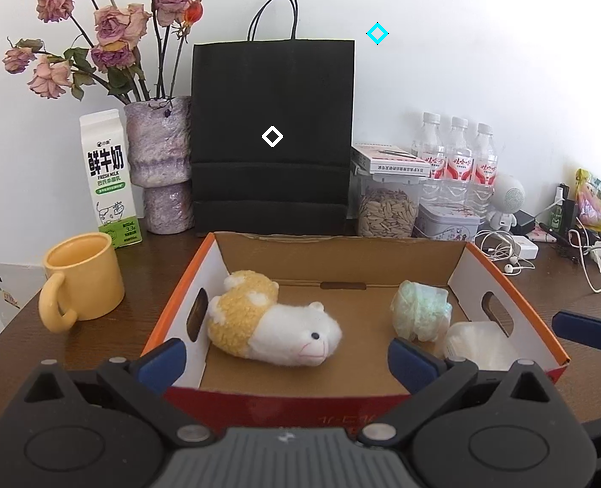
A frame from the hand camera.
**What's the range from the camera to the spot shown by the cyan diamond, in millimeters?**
482 millimeters

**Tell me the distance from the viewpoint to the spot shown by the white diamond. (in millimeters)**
467 millimeters

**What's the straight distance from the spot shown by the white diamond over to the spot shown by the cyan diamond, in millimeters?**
293 millimeters

